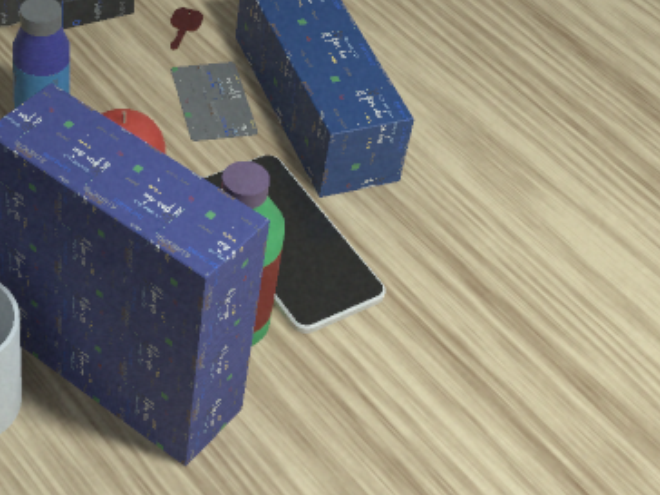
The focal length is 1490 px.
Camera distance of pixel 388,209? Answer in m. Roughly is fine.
Approximately 1.13 m

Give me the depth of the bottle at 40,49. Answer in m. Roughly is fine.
Approximately 1.07 m

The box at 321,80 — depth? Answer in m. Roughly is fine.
Approximately 1.12 m

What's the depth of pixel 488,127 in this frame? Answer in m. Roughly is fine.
Approximately 1.21 m

